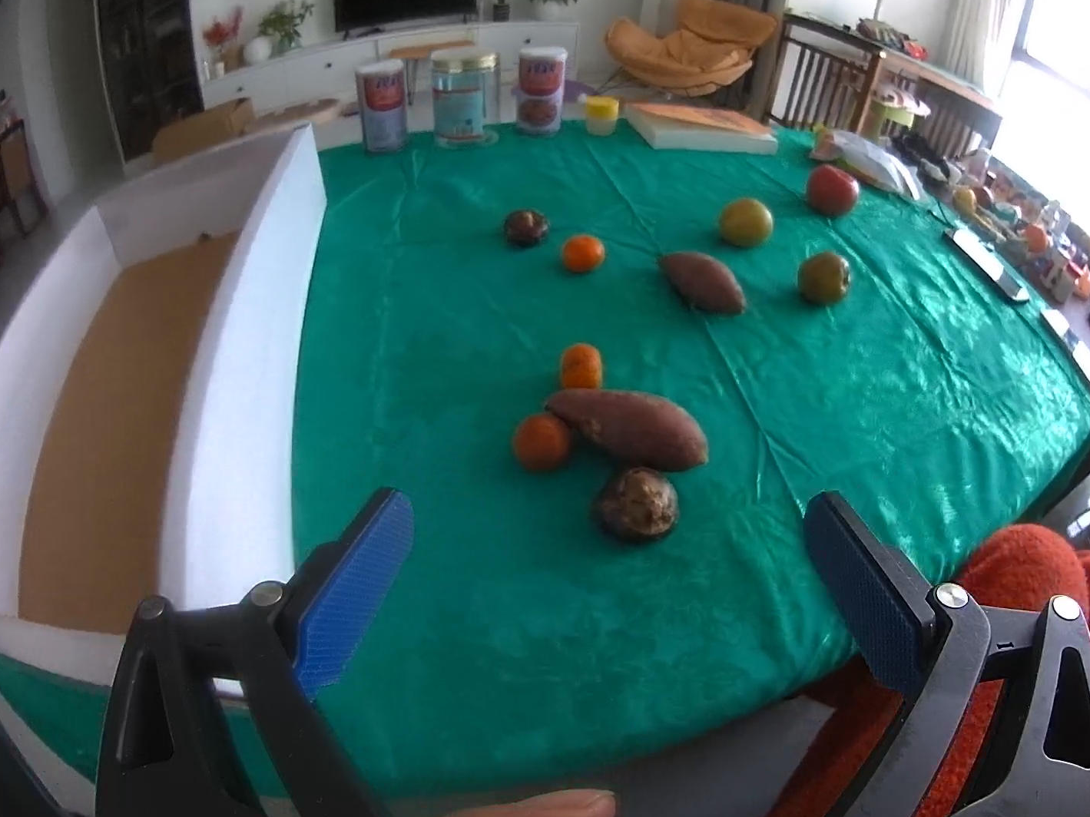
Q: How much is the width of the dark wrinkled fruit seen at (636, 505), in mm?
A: about 40 mm
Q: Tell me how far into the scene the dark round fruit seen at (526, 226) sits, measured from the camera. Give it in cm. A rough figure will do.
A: about 40 cm
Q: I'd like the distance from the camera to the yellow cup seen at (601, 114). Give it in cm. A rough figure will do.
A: about 61 cm
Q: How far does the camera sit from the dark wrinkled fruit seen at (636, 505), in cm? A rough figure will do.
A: about 23 cm
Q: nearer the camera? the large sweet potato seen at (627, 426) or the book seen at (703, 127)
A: the large sweet potato
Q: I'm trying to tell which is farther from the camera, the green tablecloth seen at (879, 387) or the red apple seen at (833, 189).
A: the red apple
